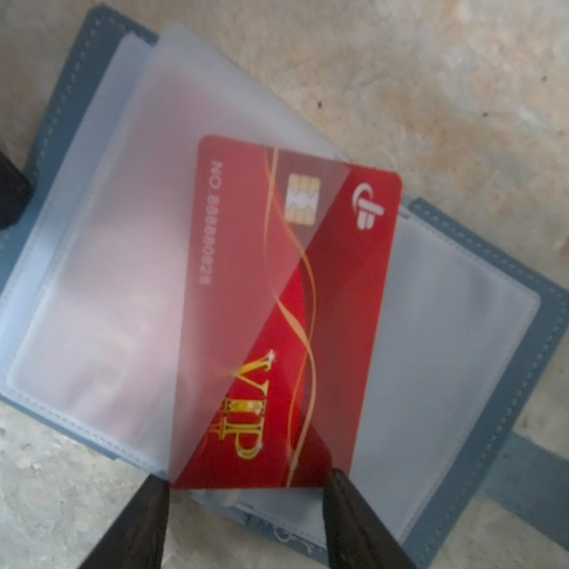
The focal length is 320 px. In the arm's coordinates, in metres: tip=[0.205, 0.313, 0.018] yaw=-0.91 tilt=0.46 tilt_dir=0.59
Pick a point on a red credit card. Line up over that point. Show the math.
Red credit card: at (296, 216)
Where the gripper would land: (236, 490)
Error right in the picture: about 0.016 m
Error up in the picture: about 0.073 m
Picture right, in the arm's axes = (cos(yaw), sin(yaw)) = (cos(-0.91), sin(-0.91)) = (0.614, -0.790)
Picture up, in the arm's axes = (-sin(yaw), cos(yaw)) = (0.790, 0.614)
Move = error right * picture right + error up * picture up = 0.016 * (0.614, -0.790) + 0.073 * (0.790, 0.614) = (0.067, 0.032) m
Goal = tip + move = (0.205, 0.313) + (0.067, 0.032) = (0.272, 0.345) m
Distance to move = sqrt(0.067^2 + 0.032^2) = 0.074 m
Lined up already (within 0.02 m)? 0.074 >= 0.02, so no
